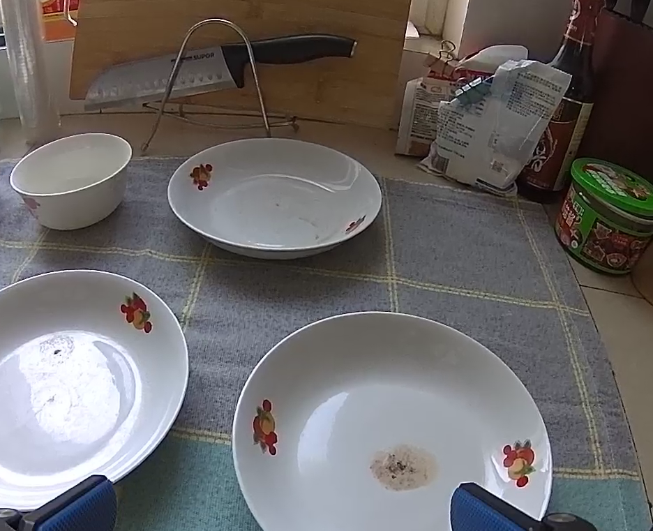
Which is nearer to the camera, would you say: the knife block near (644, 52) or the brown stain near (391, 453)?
the brown stain
